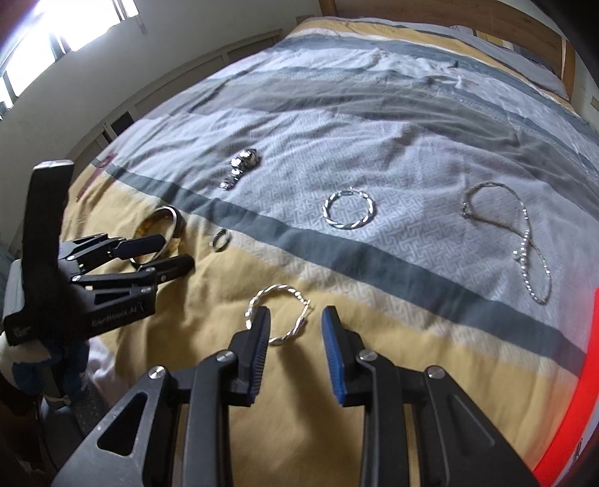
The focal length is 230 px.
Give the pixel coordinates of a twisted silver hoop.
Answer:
(279, 292)

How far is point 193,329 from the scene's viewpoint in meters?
0.141

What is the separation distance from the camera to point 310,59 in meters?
0.486

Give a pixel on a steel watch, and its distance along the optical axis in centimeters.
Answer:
(241, 166), 22.9 centimeters

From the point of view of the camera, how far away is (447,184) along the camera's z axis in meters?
0.162

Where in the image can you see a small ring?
(221, 238)

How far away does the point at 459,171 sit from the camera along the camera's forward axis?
168 mm

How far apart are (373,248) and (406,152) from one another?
0.119 metres

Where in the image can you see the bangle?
(175, 219)

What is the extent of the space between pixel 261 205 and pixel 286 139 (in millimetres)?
101

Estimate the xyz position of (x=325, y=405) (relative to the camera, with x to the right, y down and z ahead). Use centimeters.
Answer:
(1.5, 8.0, 10.0)

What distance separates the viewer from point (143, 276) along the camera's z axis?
0.449 ft

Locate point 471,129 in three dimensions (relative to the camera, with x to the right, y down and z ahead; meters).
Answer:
(0.225, -0.158, 0.200)

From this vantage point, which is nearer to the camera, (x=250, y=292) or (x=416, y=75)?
(x=250, y=292)

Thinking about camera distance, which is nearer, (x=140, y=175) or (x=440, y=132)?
(x=440, y=132)

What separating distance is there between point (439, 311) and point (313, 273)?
8.4cm

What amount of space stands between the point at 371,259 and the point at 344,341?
0.228 feet

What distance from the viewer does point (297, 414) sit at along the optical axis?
0.099m

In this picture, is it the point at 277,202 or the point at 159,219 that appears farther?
the point at 159,219

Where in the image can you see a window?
[56, 29]

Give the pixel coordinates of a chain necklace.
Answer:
[524, 239]

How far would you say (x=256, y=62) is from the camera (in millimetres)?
589

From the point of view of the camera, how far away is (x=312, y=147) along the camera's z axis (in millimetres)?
220
